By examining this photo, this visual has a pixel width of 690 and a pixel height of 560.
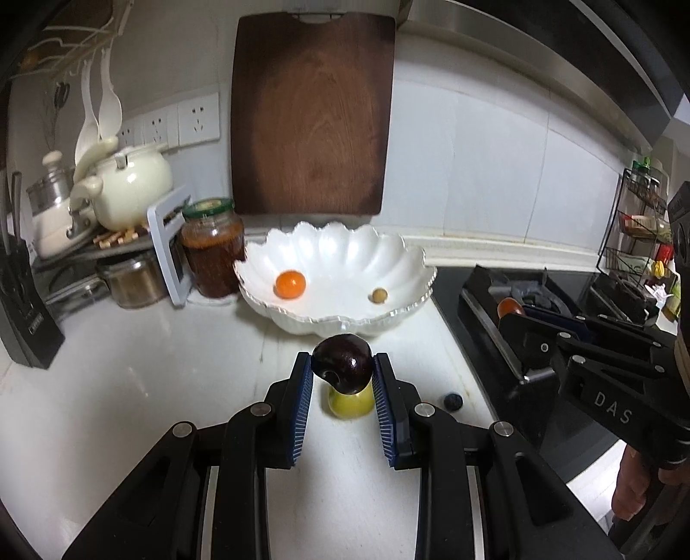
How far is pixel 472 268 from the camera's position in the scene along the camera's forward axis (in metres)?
0.506

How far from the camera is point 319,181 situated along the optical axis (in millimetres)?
427

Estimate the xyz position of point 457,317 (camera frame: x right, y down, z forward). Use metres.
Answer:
(0.176, 0.040, 0.376)

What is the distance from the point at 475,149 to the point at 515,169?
0.119 metres

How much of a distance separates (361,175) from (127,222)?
1.305ft

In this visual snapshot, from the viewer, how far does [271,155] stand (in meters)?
0.393

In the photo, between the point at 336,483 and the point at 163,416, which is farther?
the point at 163,416

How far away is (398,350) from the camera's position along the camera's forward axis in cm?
32.4

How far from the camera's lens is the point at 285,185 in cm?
42.5

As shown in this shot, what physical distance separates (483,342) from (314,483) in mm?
283

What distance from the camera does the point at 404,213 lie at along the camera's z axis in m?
0.507

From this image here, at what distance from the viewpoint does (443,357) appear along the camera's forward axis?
1.032 ft

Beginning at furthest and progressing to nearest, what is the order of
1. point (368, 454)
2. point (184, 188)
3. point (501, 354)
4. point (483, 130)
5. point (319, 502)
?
1. point (483, 130)
2. point (184, 188)
3. point (501, 354)
4. point (368, 454)
5. point (319, 502)

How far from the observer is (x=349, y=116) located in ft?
1.202

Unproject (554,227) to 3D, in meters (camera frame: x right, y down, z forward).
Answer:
(0.589, -0.177, 0.541)

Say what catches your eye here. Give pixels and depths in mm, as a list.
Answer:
- small tan round fruit (378,295): 382 mm
- dark wooden cutting board (312,112): 358 mm
- small round orange citrus (290,284): 376 mm
- white countertop (129,379): 245 mm
- dark purple plum (342,363): 110 mm
- green lid (208,209): 325 mm

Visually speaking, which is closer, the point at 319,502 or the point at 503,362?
the point at 319,502

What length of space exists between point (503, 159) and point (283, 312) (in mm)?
540
